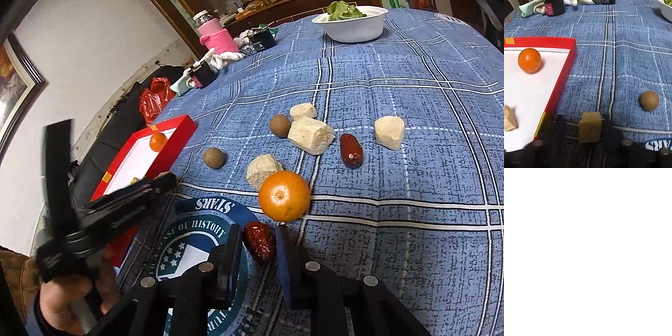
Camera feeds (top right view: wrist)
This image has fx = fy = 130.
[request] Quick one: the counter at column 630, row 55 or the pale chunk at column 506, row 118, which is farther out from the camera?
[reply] The counter
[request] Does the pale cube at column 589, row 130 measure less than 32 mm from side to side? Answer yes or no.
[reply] Yes
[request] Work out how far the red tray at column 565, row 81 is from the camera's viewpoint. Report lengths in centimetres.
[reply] 14.3 cm
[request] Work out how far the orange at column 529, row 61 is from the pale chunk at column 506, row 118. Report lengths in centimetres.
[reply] 7.2 cm
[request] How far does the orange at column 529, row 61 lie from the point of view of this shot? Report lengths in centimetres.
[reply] 14.1 cm
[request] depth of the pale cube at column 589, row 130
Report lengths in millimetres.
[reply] 95 mm
